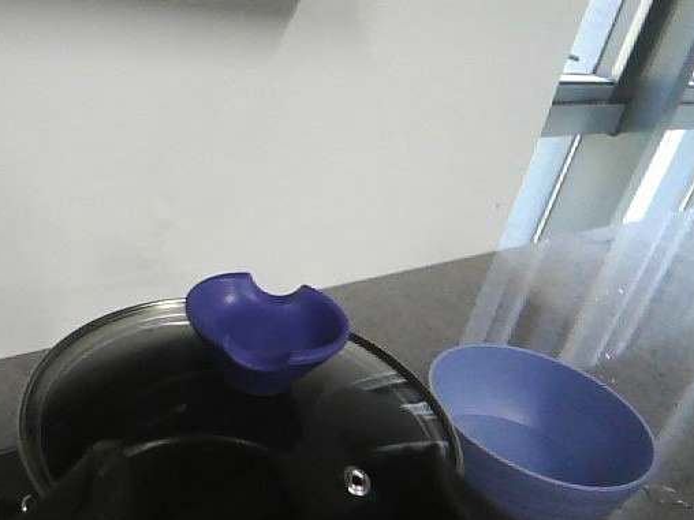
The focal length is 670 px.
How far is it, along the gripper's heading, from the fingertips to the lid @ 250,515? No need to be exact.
Around 3 in forward.
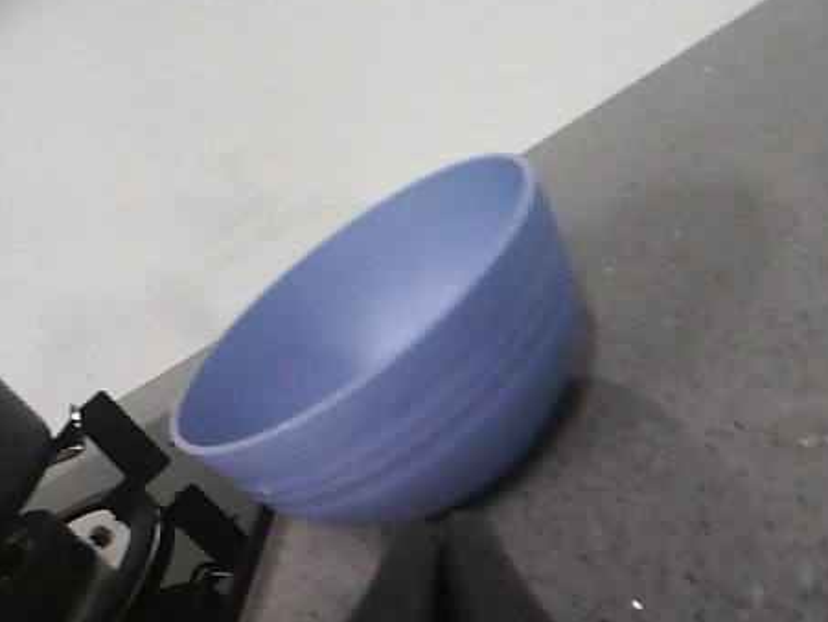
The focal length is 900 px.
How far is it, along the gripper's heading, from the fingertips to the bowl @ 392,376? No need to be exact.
Around 4 in forward.
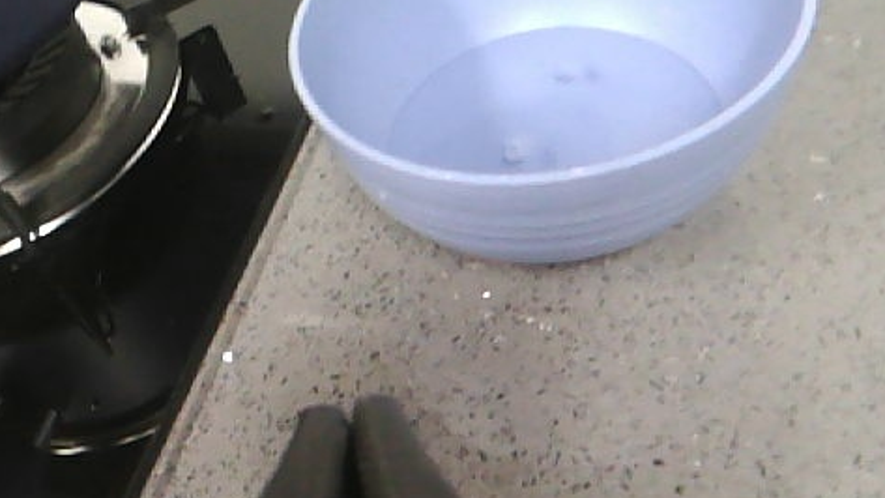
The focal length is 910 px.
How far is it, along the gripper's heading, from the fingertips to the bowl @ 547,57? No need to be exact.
Around 9 in forward.
